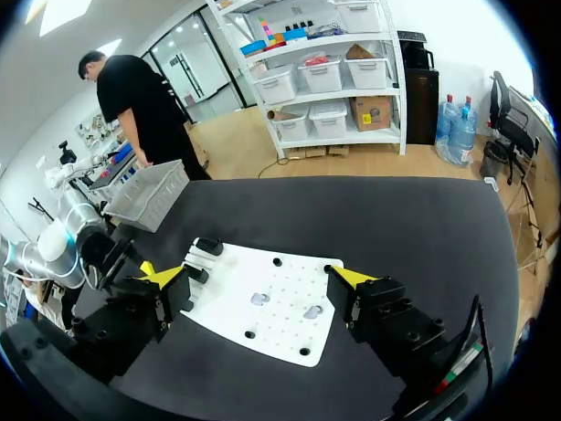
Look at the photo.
How much distance separates the camera from the point at <395, 253>, in centimetres? Answer: 25.0
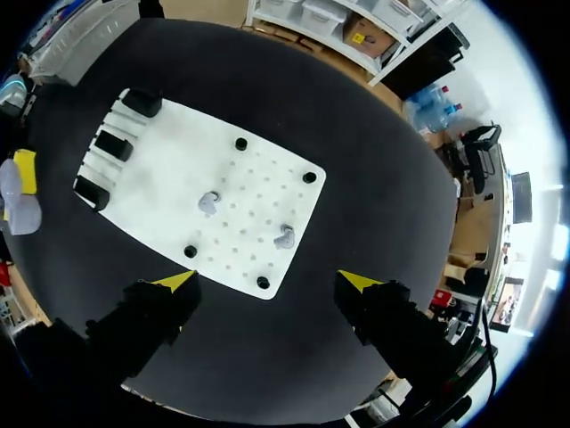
How much distance separates the camera from the point at <126, 251>, in centimetres? Answer: 16.3
